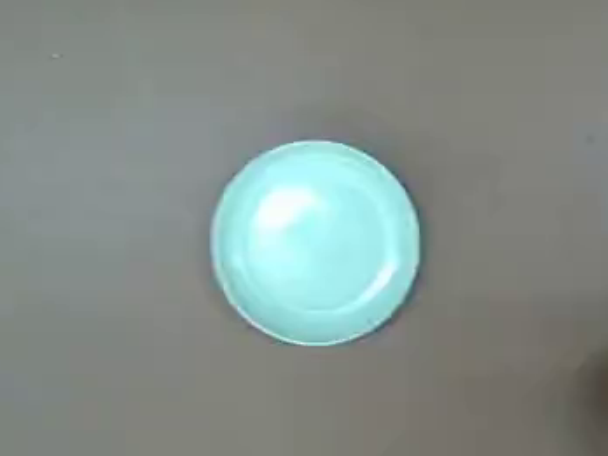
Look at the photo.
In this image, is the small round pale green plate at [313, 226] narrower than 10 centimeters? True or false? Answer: false
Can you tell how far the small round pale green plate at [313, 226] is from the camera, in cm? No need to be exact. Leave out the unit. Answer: 67
